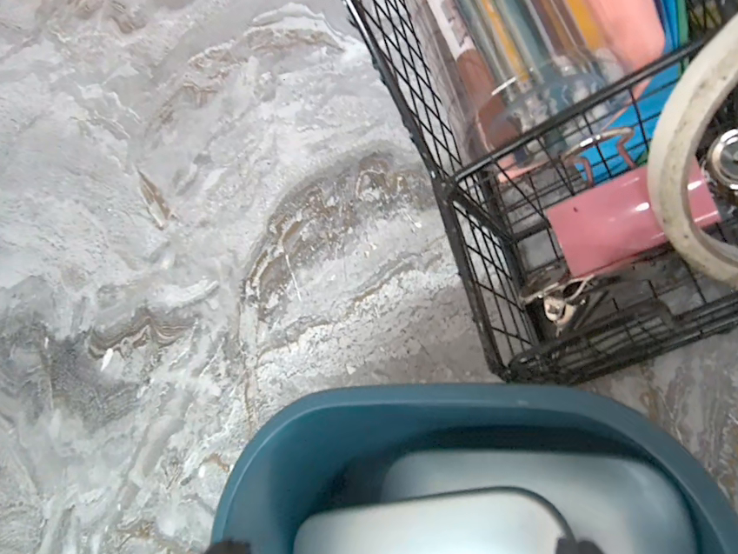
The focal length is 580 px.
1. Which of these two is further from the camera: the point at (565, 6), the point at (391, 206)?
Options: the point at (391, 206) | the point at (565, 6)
the point at (391, 206)
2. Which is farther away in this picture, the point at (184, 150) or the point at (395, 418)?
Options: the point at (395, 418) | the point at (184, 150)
the point at (184, 150)
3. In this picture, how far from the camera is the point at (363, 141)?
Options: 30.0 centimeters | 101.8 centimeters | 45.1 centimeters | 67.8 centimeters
30.0 centimeters
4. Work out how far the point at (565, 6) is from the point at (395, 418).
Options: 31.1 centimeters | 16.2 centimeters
16.2 centimeters
